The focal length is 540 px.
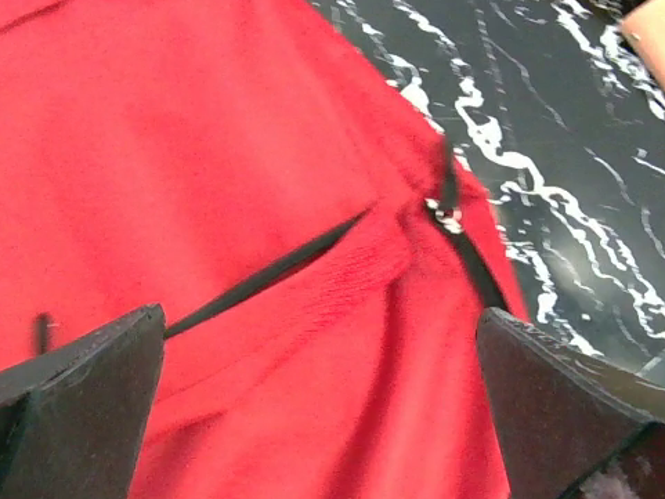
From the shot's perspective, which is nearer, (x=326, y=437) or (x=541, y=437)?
(x=541, y=437)

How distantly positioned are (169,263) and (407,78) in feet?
0.759

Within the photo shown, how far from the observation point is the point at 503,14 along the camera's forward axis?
420 mm

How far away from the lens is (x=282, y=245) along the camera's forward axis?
29.1cm

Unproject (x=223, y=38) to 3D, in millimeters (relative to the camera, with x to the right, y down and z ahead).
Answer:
(-60, -117, 296)

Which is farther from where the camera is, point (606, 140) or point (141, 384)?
point (606, 140)

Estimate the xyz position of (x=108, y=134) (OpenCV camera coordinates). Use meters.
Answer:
(-0.116, -0.060, 0.277)

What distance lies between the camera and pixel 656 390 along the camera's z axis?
9.1cm

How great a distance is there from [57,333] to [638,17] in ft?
1.481

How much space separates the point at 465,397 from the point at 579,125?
234mm

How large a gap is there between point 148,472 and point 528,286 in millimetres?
270

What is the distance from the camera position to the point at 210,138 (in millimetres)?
287

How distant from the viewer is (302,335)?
28.5cm

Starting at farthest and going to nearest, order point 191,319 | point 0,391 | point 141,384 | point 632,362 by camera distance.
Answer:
point 632,362 → point 191,319 → point 141,384 → point 0,391

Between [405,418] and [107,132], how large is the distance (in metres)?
0.222

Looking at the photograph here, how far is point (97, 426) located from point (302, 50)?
0.262 m

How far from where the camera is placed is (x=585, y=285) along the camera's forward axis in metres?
0.383

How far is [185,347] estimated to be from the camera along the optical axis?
0.260 m

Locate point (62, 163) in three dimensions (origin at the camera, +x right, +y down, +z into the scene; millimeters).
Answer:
(-137, -44, 271)

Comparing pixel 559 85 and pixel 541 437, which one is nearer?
pixel 541 437

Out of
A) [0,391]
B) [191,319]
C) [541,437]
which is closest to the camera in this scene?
[0,391]

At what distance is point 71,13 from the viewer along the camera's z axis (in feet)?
0.945

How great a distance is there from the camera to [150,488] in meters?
0.282
